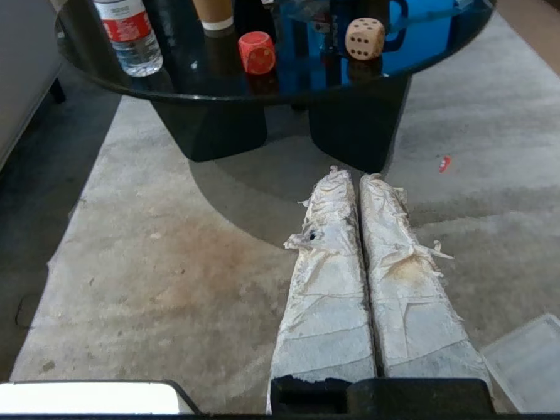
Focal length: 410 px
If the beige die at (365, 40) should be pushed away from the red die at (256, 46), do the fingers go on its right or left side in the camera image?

left

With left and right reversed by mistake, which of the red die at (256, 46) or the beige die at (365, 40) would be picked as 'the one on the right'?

the red die

